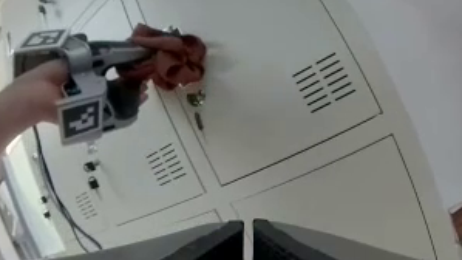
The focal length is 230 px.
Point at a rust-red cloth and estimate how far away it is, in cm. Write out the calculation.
Pixel: (176, 65)
Edges: (157, 87), (171, 35)
Span in the image = √((171 - 157)² + (87 - 35)²) = 54 px
Physical span ≈ 8.2 cm
Distance from the camera = focal length · physical span / span in the image = 230 · 8.2 / 54 = 34.9 cm
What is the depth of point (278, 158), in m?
0.325
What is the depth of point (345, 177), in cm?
29.7
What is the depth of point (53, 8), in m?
0.470
